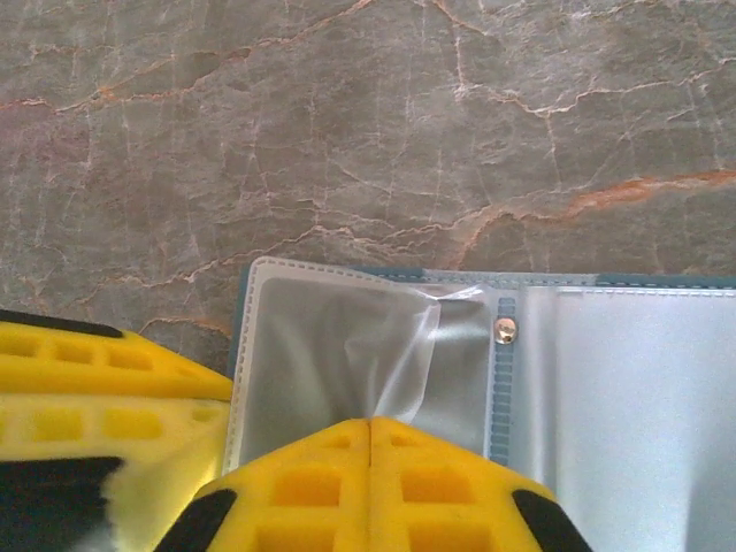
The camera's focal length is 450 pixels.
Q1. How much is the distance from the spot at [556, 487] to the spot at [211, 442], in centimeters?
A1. About 7.8 centimeters.

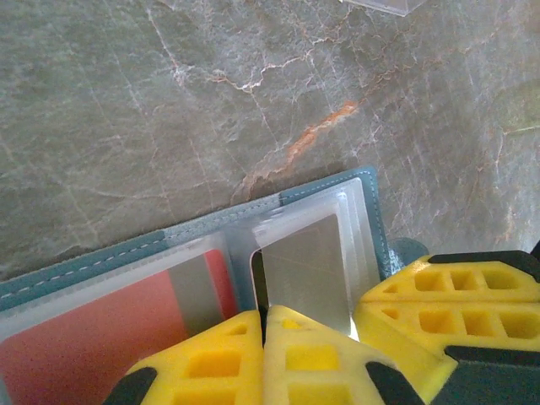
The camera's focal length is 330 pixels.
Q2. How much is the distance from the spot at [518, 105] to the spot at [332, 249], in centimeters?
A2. About 32.3 centimeters.

